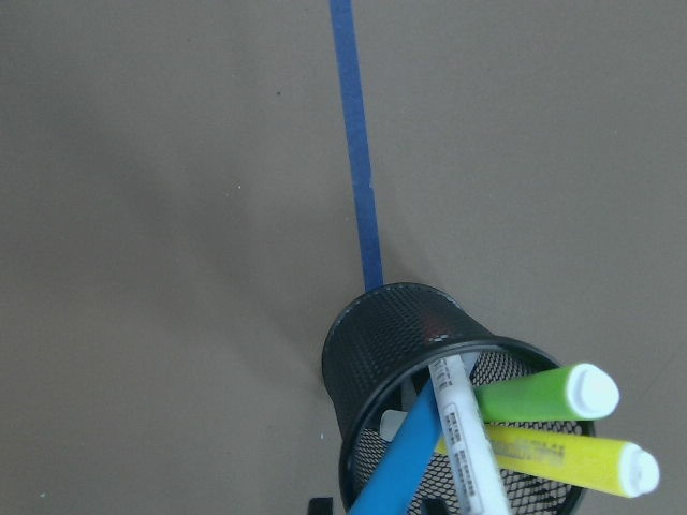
Input: Locate a white pen and estimate the distance from the camera (millimetres). Not visible? Then just say "N/A".
Output: (464, 428), 165mm
Input: Please tell me the depth of the spot at pixel (348, 71) as seen from the camera.
Output: 231mm or so.
Input: quick q: the spot at pixel (410, 103) under 100mm from the cam?
Output: no
